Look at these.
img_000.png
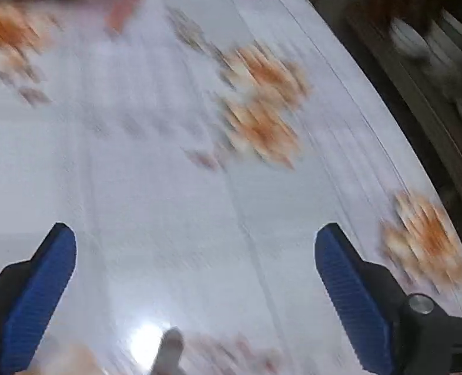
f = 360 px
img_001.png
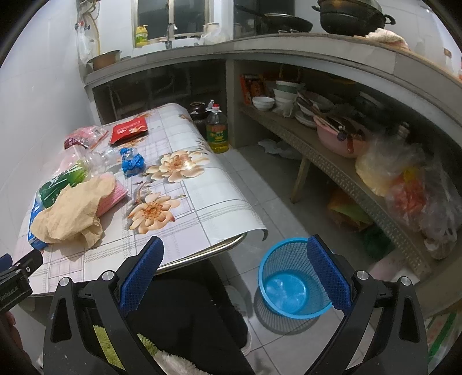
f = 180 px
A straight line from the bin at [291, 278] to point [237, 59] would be 1.121 m long.
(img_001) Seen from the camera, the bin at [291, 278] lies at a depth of 0.622 m.
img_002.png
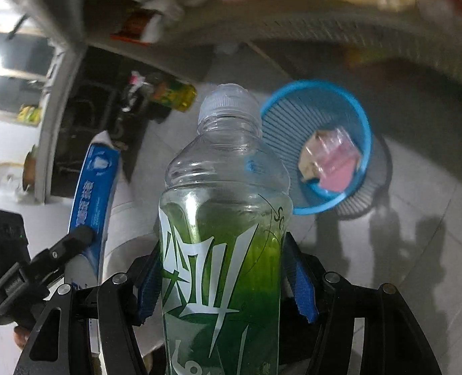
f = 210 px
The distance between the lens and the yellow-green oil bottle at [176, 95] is 0.978 m.
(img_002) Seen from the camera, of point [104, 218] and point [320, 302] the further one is point [104, 218].
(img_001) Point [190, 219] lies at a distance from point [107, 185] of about 0.167 m.
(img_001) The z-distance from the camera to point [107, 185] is 0.250 m.
